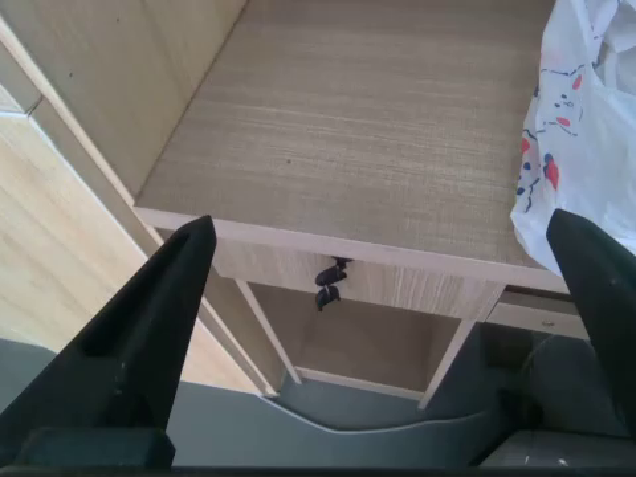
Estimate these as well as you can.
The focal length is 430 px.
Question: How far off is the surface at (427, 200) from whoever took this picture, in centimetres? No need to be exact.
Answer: 33 centimetres

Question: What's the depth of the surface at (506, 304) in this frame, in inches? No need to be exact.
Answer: 15 inches

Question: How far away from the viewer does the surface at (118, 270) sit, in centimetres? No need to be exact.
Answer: 44 centimetres

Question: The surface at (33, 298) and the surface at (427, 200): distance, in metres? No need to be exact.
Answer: 0.53 metres

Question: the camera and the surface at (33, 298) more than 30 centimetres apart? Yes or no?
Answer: Yes

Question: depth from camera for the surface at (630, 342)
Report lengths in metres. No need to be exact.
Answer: 0.09 metres

